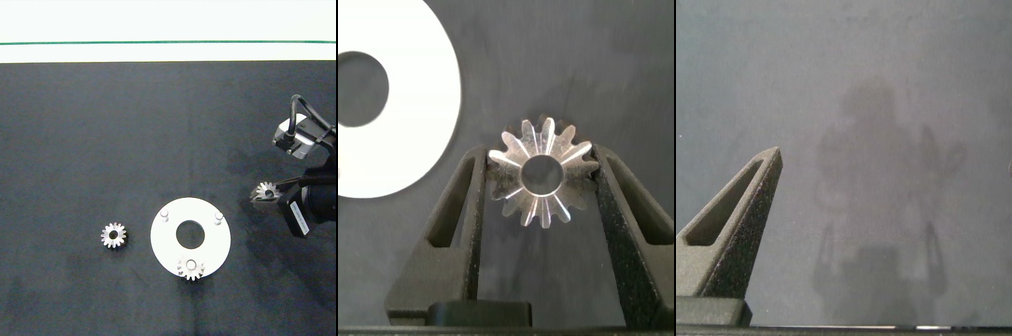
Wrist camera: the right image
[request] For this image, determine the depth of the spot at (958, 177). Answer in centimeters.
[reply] 31.4 centimeters.
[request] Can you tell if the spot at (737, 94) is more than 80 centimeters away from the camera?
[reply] No.
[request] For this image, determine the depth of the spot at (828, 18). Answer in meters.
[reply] 0.369 meters.
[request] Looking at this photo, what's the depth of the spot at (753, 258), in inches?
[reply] 3.9 inches.
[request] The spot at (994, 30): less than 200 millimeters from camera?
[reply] No.
